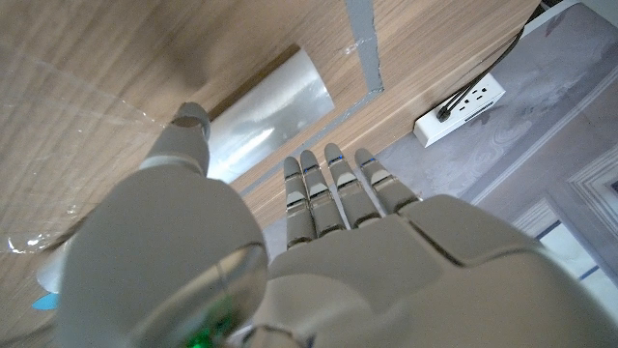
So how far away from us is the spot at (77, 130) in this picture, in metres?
0.129 metres
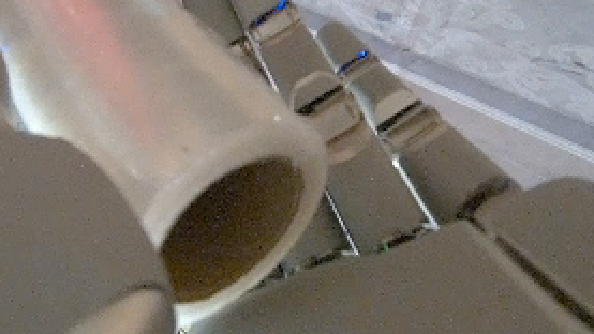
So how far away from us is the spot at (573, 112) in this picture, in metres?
0.473 metres
